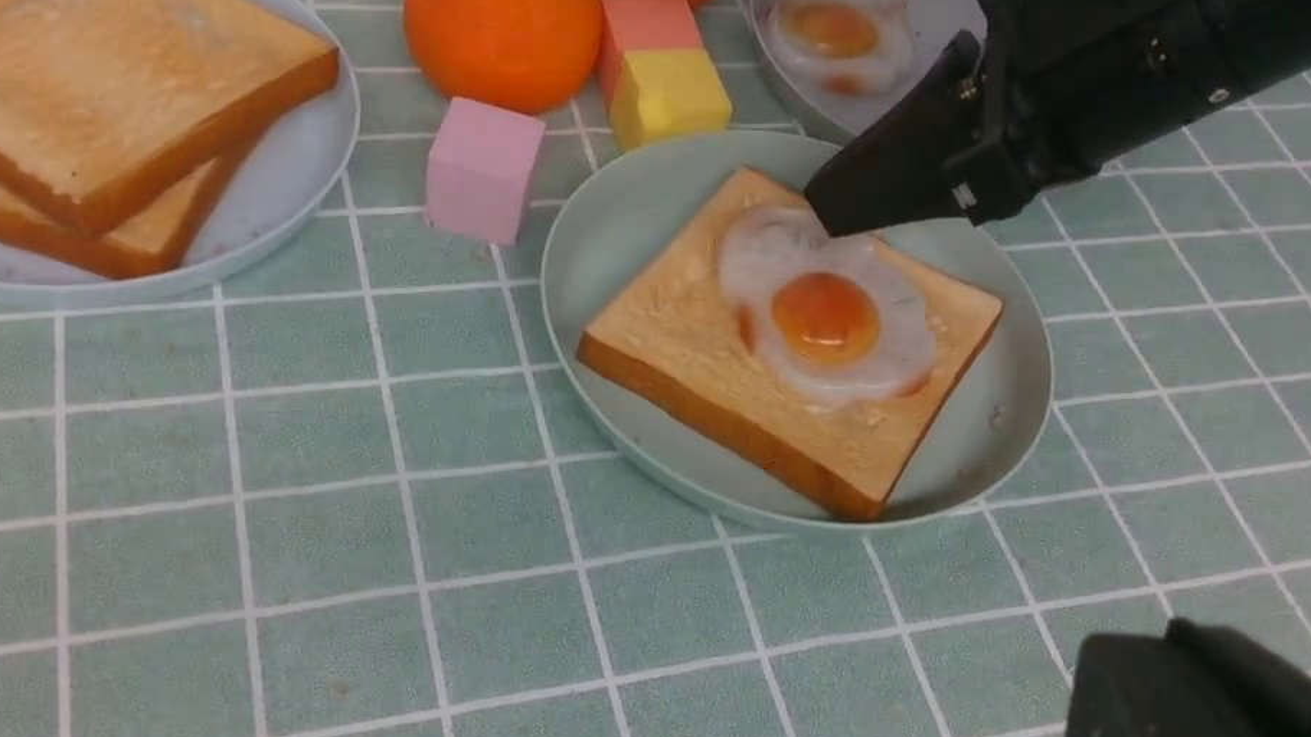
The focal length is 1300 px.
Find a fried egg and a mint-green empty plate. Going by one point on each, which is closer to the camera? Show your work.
Fried egg: at (829, 318), depth ≈ 44.7 cm
Mint-green empty plate: at (604, 229), depth ≈ 50.2 cm
Depths: 44.7 < 50.2
Answer: fried egg
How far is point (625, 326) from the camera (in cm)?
44.9
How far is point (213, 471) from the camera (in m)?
0.408
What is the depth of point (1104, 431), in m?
0.504
